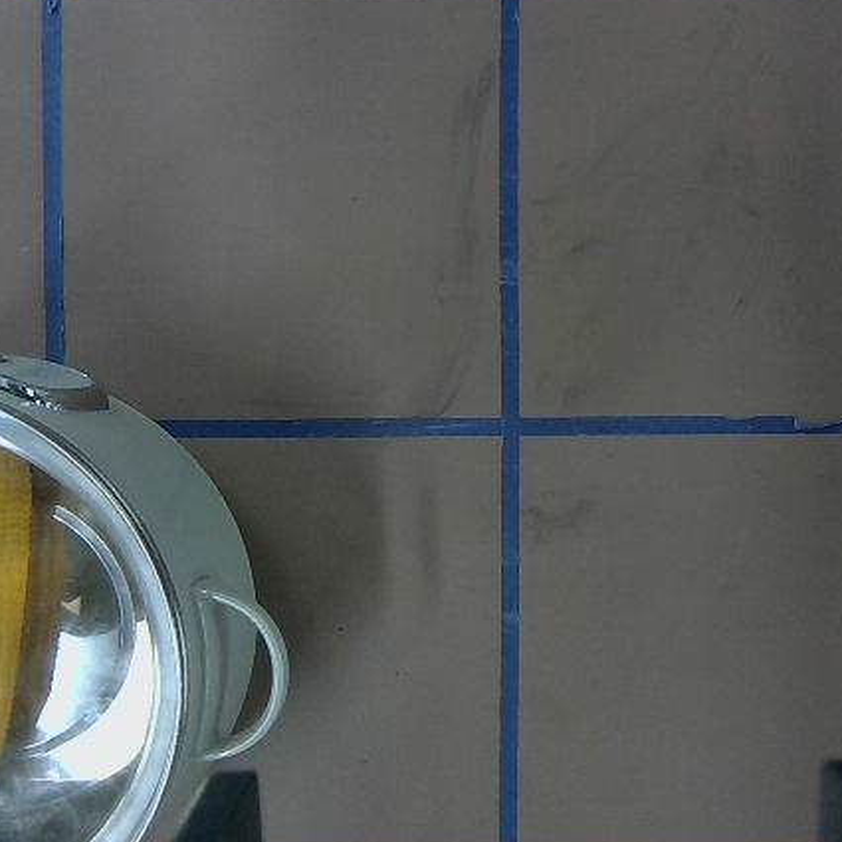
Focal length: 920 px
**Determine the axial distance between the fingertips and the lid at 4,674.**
0.247 metres

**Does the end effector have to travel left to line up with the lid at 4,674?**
Yes

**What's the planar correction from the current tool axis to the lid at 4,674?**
Left 0.219 metres; down 0.068 metres

